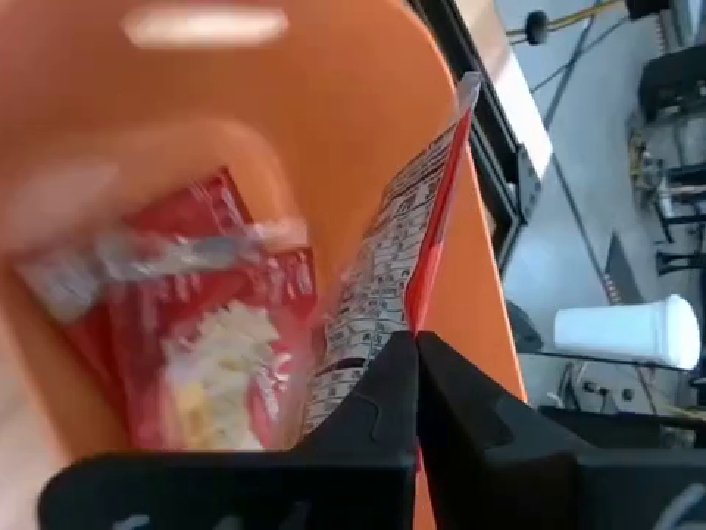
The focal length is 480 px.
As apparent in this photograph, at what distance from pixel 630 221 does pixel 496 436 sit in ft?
12.833

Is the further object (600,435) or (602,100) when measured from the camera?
(602,100)

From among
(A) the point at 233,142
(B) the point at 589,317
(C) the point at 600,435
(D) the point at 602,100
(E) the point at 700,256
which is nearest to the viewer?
(A) the point at 233,142

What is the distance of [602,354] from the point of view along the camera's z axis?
7.647 ft

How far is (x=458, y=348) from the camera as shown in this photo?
24.2cm

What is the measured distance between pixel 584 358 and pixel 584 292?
17.31 inches

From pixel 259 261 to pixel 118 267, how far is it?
0.069 meters

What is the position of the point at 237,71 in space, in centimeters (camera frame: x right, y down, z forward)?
(-5.3, -9.0, 22.3)

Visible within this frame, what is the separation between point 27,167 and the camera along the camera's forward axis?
0.198 metres

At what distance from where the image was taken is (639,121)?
144.41 inches

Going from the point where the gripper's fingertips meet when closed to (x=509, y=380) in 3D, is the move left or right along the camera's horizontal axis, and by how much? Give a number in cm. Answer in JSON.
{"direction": "right", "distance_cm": 6.3}

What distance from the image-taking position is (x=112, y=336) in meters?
0.208

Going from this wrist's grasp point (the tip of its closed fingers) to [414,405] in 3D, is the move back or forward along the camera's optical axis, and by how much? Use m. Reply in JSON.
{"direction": "back", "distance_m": 0.039}

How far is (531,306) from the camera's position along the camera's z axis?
7.436 ft

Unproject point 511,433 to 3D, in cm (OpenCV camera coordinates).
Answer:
(2.1, 2.2, 6.0)

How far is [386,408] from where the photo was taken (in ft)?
0.222

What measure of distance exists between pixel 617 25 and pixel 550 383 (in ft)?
8.937

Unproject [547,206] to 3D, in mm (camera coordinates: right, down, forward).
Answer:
(1029, -307, 2449)

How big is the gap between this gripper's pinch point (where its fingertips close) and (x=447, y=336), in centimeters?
14.1

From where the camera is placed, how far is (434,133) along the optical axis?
8.70 inches

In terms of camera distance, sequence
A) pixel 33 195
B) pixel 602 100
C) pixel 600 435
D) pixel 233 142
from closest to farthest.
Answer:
pixel 33 195 → pixel 233 142 → pixel 600 435 → pixel 602 100

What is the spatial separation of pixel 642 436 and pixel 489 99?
198.5 cm

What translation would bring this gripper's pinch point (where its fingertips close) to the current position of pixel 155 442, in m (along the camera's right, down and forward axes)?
(-0.098, 0.055, 0.091)

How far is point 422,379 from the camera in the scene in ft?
0.277

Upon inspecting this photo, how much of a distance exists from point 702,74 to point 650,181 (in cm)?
81.9

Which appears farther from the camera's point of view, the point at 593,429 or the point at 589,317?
the point at 589,317

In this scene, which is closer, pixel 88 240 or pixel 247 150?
pixel 88 240
